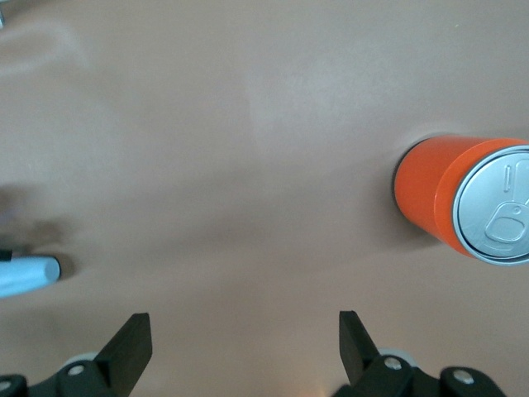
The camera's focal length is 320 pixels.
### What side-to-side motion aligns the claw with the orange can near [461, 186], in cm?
Right by 27.1cm

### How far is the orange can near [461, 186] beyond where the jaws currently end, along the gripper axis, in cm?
26.0cm

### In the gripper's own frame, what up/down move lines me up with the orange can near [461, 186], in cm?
Up by 4.7cm

